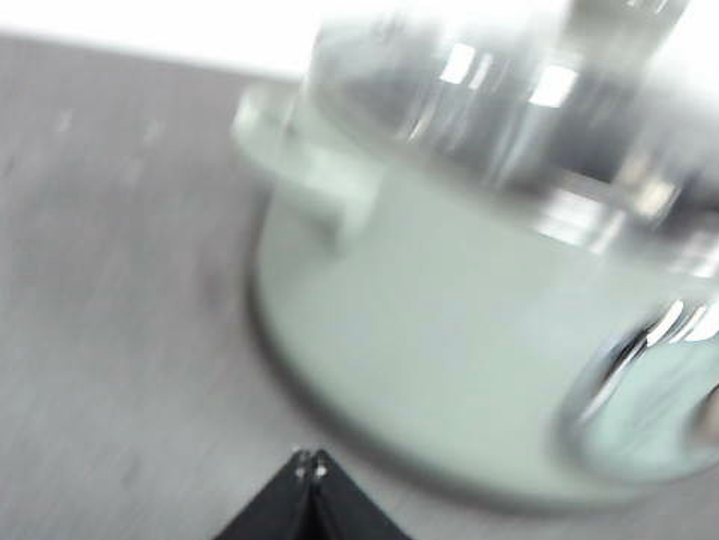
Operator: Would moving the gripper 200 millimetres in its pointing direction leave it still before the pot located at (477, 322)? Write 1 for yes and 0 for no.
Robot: 0
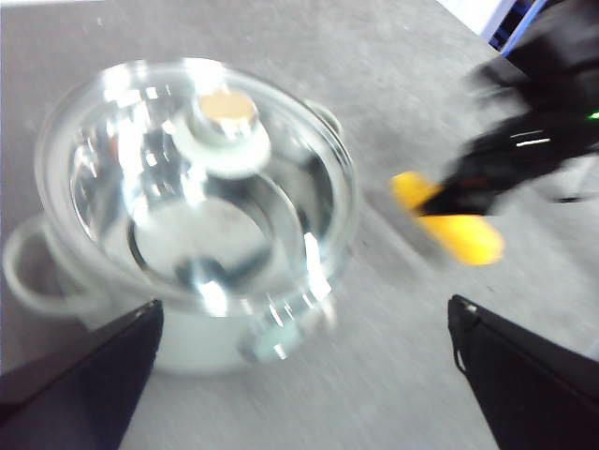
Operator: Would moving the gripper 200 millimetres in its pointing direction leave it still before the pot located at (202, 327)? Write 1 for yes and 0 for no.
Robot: 0
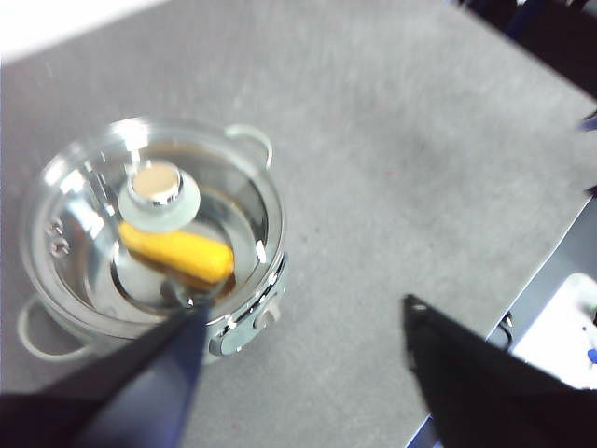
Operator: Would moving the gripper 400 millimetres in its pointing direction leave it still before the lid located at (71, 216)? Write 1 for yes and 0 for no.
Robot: 0
